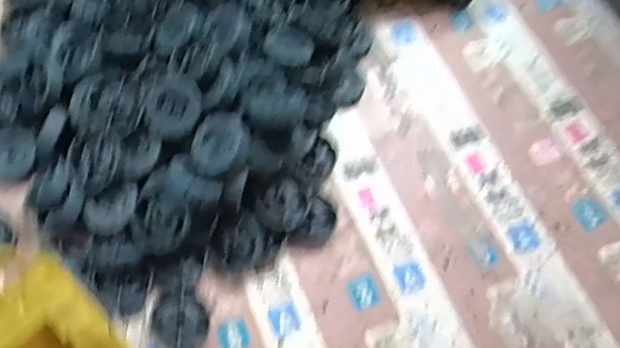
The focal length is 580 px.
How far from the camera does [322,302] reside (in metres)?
0.415

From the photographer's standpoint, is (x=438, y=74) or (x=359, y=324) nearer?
(x=359, y=324)

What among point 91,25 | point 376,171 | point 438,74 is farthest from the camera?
point 438,74

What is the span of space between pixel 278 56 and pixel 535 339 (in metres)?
0.262

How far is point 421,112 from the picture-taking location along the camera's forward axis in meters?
0.491

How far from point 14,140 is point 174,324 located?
17.7 centimetres

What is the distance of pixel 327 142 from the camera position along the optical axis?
454mm

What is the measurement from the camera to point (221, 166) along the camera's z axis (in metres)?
0.372

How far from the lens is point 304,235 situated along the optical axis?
0.421 metres

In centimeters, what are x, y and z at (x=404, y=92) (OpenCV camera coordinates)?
(7.5, -6.9, 49.5)

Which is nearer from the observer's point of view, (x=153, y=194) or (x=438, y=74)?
(x=153, y=194)

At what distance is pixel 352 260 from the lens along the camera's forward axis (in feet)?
1.419

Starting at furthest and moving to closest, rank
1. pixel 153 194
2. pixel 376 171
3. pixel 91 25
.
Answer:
pixel 376 171 > pixel 91 25 > pixel 153 194

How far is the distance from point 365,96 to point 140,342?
258mm

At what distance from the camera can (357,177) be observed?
18.07 inches

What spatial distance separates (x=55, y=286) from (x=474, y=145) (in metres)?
0.374

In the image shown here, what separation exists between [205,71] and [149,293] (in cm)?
15.5

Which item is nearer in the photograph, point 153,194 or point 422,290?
point 153,194

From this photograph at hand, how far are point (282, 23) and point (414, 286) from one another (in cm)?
22.3

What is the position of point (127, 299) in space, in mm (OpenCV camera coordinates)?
(-122, 83, 376)

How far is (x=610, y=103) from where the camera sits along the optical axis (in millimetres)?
539

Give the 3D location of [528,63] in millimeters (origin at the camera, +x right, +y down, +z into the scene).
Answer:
(182, -97, 528)

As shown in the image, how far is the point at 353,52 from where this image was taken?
497mm
